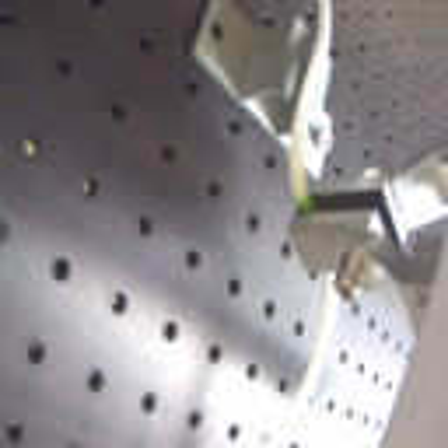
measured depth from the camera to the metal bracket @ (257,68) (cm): 16
